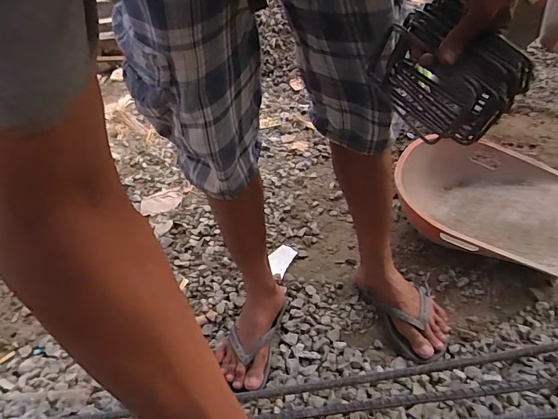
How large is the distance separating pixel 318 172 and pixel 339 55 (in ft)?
2.18

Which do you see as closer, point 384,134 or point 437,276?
point 384,134

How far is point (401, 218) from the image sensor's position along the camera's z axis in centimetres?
102.3

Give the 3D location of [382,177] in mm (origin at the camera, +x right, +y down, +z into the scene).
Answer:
(197, -60, 740)

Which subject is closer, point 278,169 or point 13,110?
point 13,110

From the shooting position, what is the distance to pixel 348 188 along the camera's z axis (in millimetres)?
753

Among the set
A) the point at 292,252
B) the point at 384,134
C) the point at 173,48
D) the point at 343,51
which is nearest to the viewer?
the point at 173,48

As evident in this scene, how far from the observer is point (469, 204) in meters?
1.01

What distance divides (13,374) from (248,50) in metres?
0.85

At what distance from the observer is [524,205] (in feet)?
3.12

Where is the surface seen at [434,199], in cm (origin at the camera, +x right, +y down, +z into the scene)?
(42.4, -2.8, 106.3)

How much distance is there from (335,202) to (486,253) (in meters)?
0.42

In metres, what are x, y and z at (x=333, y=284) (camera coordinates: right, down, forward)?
(0.129, 0.175, 0.926)

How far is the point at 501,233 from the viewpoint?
0.89m

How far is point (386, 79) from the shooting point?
508 mm

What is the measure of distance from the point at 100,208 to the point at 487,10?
0.41 m

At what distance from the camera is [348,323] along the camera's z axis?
83.7 cm

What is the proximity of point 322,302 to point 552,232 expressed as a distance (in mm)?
551

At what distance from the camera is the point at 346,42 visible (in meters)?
0.57

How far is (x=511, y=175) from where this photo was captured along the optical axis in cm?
106.4

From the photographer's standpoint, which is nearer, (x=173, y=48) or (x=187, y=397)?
(x=187, y=397)

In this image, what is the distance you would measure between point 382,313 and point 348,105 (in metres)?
0.45

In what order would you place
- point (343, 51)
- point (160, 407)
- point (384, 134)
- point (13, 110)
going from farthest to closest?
point (384, 134) > point (343, 51) > point (160, 407) > point (13, 110)
